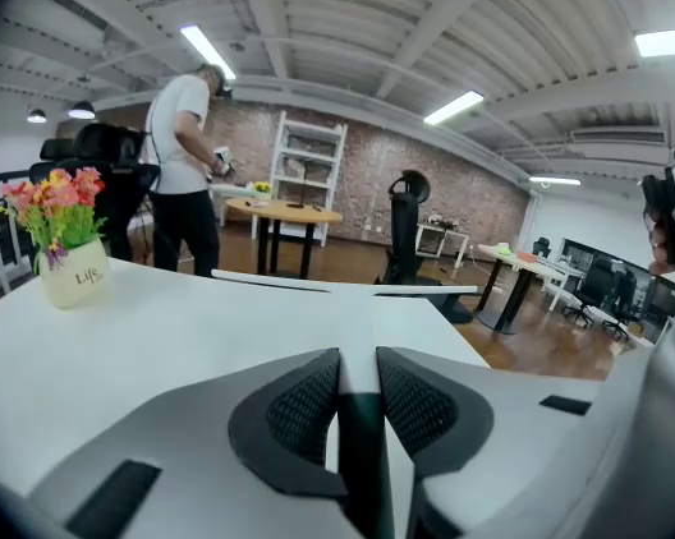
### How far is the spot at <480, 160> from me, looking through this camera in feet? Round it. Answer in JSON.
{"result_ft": 12}

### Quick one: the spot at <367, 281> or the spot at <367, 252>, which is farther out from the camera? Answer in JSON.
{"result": "spot at <367, 252>"}

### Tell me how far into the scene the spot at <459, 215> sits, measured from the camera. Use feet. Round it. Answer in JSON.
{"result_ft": 13}

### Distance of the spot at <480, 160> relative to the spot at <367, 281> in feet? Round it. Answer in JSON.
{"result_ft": 14}

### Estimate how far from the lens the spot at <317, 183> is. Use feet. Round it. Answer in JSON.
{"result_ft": 9}

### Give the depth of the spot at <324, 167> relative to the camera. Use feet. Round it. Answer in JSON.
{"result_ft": 11}

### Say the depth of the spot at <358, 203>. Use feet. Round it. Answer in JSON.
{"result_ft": 12}

